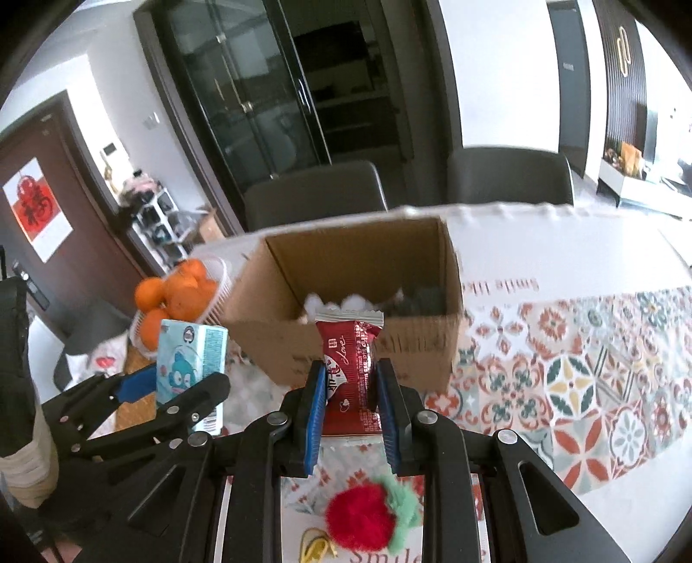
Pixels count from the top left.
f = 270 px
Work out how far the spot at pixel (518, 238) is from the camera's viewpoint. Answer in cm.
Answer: 44 cm
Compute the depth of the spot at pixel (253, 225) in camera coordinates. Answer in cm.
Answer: 68 cm
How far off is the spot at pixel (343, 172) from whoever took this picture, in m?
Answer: 0.58 m
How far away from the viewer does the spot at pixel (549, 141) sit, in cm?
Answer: 95 cm
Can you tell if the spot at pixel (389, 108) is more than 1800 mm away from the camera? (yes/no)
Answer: Yes
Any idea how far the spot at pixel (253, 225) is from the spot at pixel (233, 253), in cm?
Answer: 10 cm
